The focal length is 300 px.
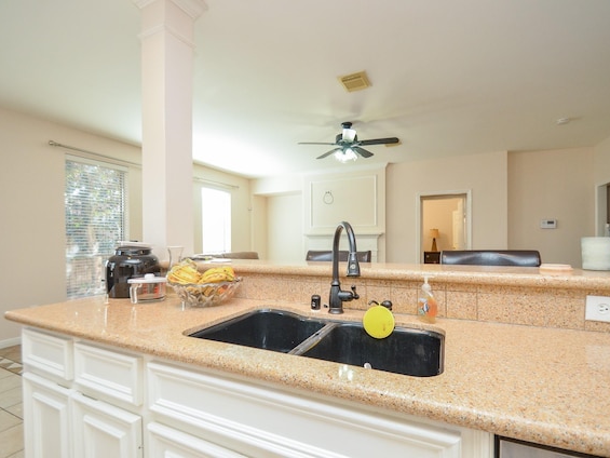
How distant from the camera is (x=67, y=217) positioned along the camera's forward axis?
11.7 ft

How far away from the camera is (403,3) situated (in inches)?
68.8

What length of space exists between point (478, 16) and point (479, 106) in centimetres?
141

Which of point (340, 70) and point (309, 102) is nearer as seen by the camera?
point (340, 70)

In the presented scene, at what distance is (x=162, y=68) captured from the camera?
65.0 inches

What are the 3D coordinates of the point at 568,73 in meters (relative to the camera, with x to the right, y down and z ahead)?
(2.18, -1.28, 2.41)

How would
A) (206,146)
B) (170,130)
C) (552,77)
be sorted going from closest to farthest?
(170,130) < (552,77) < (206,146)

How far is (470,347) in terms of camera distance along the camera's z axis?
745 mm

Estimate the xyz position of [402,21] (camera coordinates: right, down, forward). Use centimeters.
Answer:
(62, -133, 188)

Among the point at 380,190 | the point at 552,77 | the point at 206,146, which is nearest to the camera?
the point at 552,77

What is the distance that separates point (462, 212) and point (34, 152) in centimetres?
606

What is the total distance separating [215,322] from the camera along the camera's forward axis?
1.03m

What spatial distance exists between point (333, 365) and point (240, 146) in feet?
13.7

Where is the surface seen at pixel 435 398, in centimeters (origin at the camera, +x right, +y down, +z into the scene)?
(22, 29, 50)

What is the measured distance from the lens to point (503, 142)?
411 cm

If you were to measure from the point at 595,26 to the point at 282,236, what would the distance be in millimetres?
5694

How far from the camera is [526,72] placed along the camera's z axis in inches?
95.2

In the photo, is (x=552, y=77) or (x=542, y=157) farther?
(x=542, y=157)

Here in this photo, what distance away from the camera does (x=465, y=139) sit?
13.3 ft

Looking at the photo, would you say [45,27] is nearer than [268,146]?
Yes

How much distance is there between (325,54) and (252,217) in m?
4.72

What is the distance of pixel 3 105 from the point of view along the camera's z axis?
3.02m

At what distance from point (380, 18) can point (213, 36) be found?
1.12 meters
